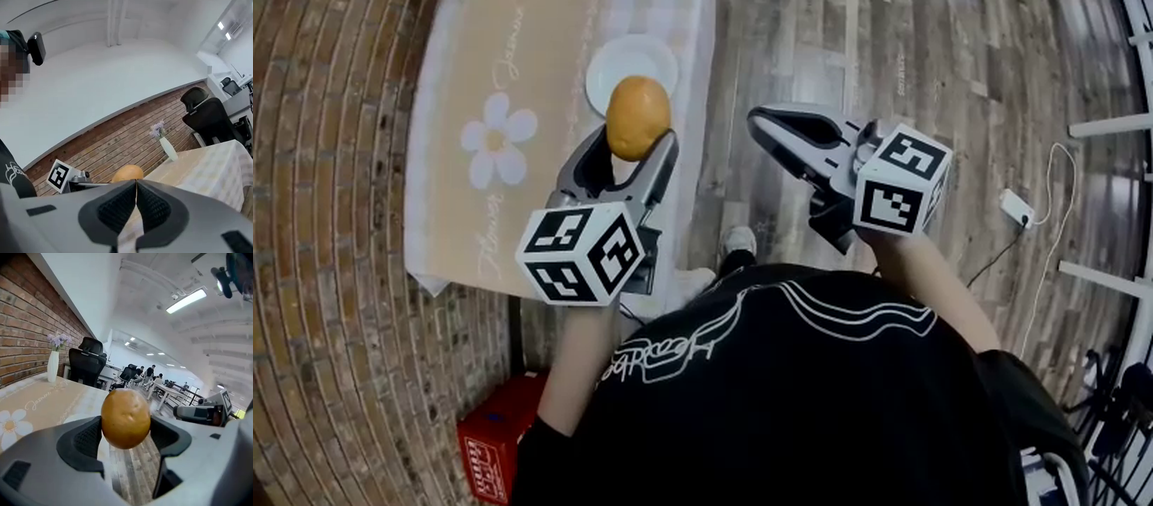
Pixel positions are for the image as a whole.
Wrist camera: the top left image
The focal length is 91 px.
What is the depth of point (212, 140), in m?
0.856
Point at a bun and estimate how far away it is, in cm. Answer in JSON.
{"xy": [126, 174], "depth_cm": 19.2}
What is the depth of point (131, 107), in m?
1.025
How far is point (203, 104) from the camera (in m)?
0.710
